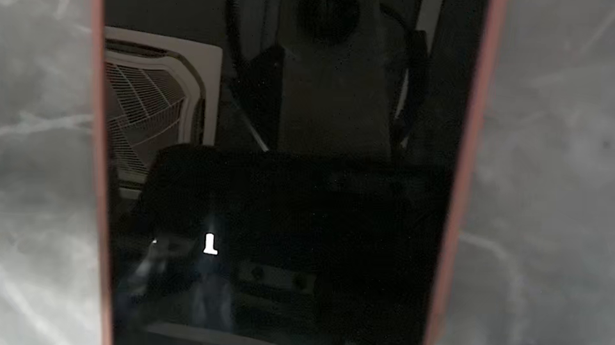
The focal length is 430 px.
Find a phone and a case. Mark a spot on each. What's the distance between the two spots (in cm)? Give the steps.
Phone: at (286, 160), depth: about 9.1 cm
Case: at (499, 40), depth: about 8.3 cm
Gap across the image: about 4.6 cm
Depth gap = 9.1 - 8.3 = 0.8 cm
Distance = sqrt(gap across the image^2 + depth gap^2) = sqrt(4.6^2 + 0.8^2) = 4.7 cm
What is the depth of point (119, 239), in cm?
10.2
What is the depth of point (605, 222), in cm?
8.9
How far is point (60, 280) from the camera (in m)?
0.112
